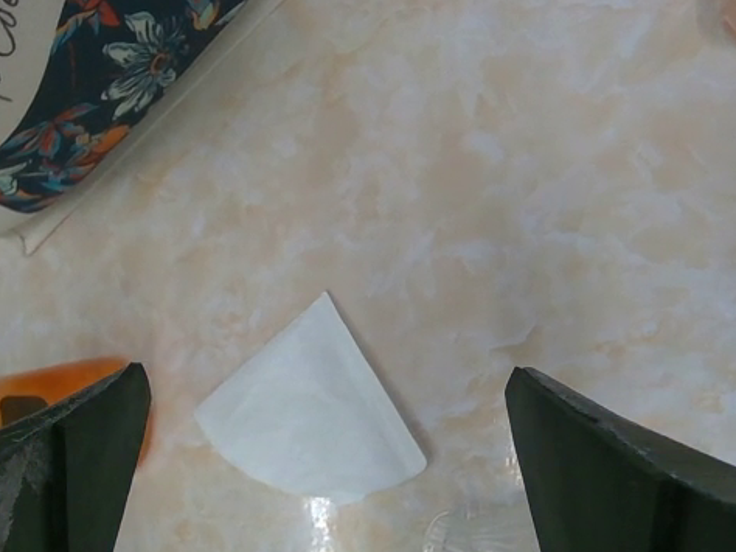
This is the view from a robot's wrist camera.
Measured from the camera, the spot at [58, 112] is 32.5 centimeters away.
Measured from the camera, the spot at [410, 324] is 33.4 centimeters away.
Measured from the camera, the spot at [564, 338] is 29.8 centimeters away.
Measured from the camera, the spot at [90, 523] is 11.0 centimeters away.
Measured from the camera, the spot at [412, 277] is 33.8 centimeters away.
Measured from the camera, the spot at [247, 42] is 41.7 centimeters away.
